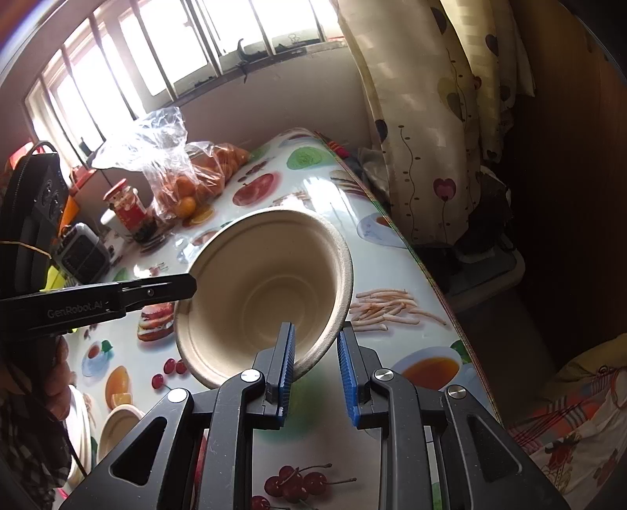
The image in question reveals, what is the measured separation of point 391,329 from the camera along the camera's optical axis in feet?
0.56

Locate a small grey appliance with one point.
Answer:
(80, 252)

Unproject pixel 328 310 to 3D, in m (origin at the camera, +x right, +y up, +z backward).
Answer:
(0.010, -0.029, -0.160)

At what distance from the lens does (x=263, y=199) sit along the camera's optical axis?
35.9cm

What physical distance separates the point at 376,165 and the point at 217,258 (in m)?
0.53

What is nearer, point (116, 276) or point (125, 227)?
point (116, 276)

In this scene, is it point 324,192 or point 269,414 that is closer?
point 269,414

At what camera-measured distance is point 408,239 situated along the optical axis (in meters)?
0.45

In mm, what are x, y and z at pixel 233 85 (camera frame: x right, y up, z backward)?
(-200, 455, -457)

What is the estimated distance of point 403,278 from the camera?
0.651ft

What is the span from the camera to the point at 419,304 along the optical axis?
17.9cm

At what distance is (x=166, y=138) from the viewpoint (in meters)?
0.39

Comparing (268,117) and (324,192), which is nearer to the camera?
(324,192)

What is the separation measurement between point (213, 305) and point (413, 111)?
0.39 meters

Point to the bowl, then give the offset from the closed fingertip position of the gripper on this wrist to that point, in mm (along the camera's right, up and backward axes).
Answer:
(267, 290), offset (-38, 17, -62)

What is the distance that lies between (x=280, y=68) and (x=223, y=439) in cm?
67.1

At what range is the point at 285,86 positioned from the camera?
482mm

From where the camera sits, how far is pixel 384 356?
16.2cm

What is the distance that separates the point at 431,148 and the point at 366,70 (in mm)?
172
